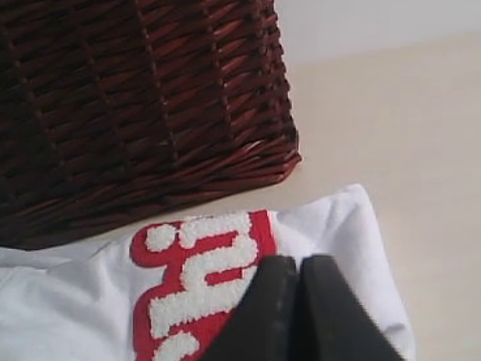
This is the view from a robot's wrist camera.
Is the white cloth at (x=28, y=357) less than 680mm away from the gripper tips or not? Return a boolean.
true
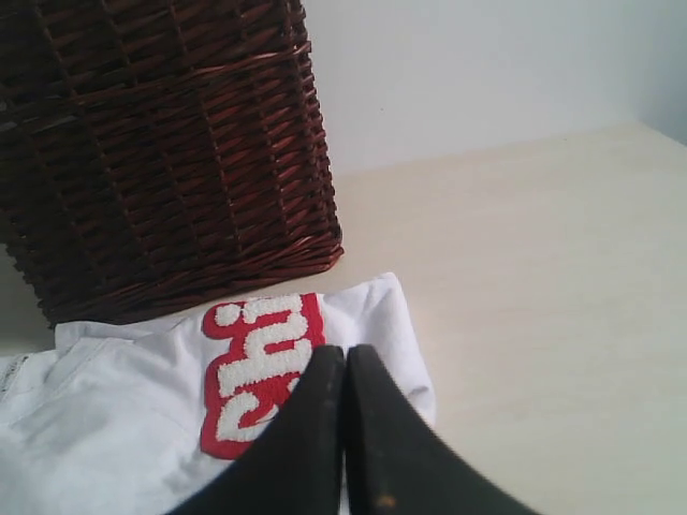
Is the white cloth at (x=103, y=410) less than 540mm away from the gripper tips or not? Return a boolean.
true
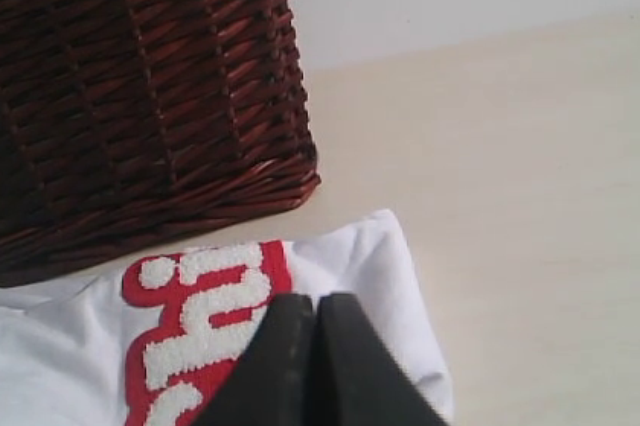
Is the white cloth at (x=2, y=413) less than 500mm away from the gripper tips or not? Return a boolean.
true
